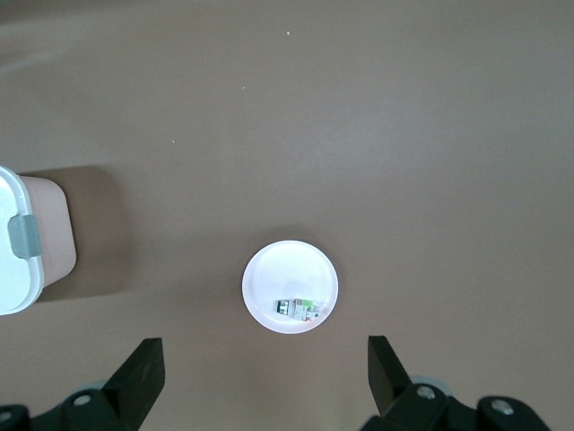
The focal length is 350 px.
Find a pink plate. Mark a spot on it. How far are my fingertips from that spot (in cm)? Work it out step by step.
Where the fingertips would meet: at (266, 343), depth ≈ 16.4 cm
Pink plate: at (287, 264), depth ≈ 67.1 cm
Forward = object depth - fingertip depth = 67.1 - 16.4 = 50.7 cm
Right of the fingertips ≈ 0.8 cm
Down from the fingertips ≈ 3.2 cm
Total distance = √(forward² + right² + down²) = √(50.7² + 0.8² + 3.2²) = 50.8 cm
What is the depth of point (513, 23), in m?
0.625
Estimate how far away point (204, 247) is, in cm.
68.0
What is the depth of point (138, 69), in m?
0.648
